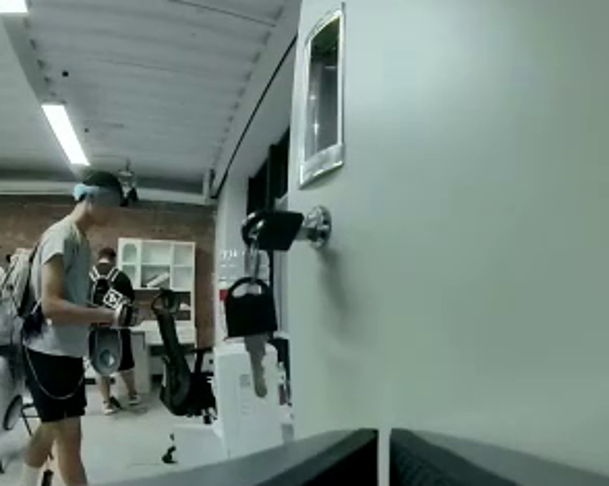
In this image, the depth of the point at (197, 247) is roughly 4.41 m.
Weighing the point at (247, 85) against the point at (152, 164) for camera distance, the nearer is the point at (247, 85).
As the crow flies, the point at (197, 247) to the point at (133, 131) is 1.73 m.
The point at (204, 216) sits 4.53 m from the camera.
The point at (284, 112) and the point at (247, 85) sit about 0.43 m from each other.
